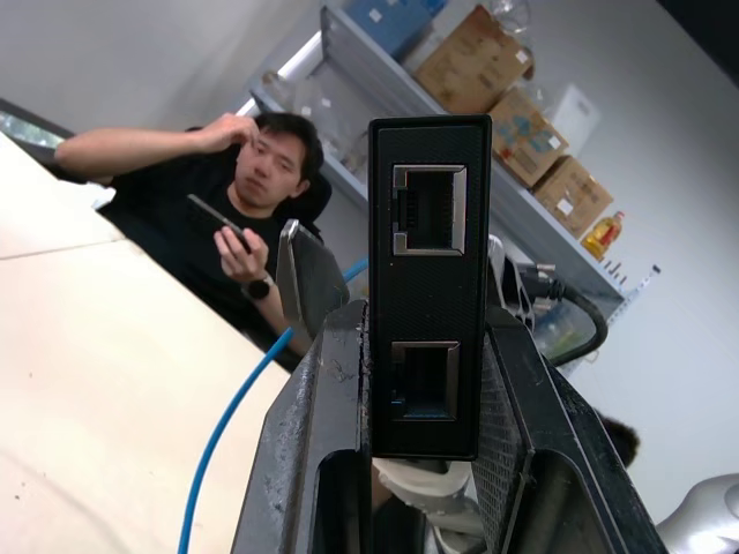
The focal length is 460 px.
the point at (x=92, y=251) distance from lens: 522 millimetres
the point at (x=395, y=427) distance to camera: 80 millimetres
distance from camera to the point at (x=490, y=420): 72 millimetres
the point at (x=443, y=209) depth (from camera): 77 millimetres
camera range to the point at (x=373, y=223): 79 millimetres
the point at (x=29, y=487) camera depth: 227 millimetres
